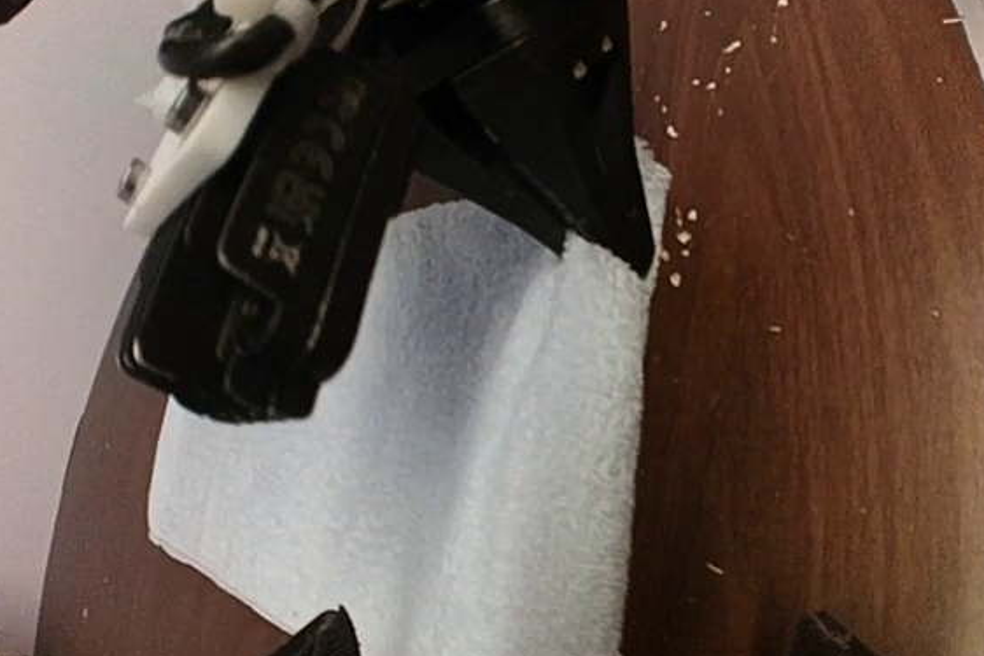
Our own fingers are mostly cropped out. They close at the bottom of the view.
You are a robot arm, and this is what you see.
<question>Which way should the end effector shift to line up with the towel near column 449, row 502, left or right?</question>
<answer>left</answer>
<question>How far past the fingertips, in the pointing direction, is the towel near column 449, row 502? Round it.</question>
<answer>about 3 inches</answer>
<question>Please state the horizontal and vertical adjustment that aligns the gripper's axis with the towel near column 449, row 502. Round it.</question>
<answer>left by 1 inch, down by 1 inch</answer>
